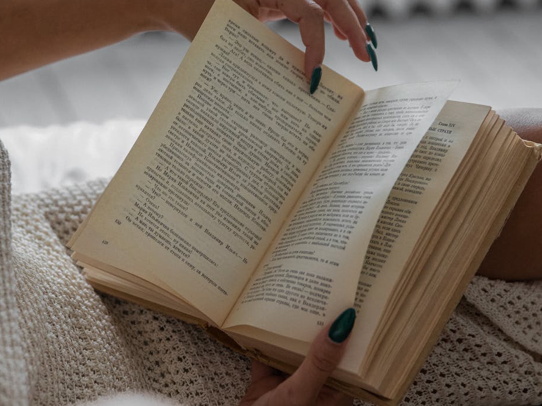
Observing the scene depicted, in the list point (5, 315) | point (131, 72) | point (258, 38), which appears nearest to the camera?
point (5, 315)

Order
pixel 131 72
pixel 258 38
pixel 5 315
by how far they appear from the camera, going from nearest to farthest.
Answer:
pixel 5 315 < pixel 258 38 < pixel 131 72

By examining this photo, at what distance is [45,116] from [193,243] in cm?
169

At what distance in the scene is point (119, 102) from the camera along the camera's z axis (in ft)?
8.36

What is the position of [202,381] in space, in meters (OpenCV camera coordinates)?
(-0.06, 0.16, 0.90)

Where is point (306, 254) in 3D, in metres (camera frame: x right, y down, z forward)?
(0.03, 0.04, 0.83)

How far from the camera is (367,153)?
0.86 meters

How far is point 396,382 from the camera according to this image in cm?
81

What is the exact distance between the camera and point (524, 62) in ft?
9.07

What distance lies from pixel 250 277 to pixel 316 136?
14cm

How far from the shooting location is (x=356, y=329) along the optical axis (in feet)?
2.59

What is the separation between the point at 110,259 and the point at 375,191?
230 mm

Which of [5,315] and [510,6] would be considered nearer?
[5,315]

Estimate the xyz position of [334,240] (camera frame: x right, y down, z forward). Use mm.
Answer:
(49, 30, 809)

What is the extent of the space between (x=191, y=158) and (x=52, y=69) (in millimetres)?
1898

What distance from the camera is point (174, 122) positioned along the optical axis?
35.3 inches

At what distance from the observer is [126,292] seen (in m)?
0.91

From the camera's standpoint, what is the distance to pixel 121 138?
1.37m

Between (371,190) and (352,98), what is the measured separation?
151mm

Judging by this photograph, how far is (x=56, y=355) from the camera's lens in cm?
84

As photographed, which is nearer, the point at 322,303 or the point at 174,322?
the point at 322,303

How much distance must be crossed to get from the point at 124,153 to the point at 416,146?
0.57m
